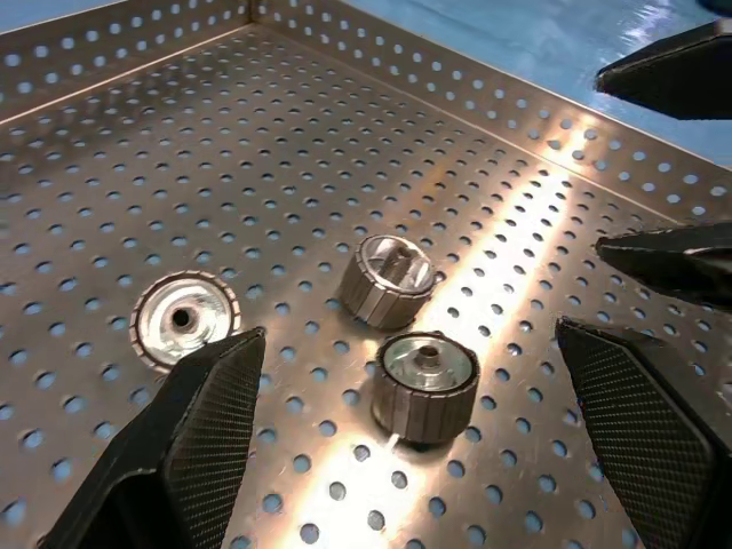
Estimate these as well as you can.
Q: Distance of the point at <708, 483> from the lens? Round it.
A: 0.06 m.
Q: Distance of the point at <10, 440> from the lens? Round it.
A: 0.15 m.
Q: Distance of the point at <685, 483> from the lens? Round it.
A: 0.06 m.
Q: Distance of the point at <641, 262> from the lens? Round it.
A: 0.11 m.
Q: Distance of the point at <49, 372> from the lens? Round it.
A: 0.16 m.
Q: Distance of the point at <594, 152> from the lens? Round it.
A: 0.28 m.
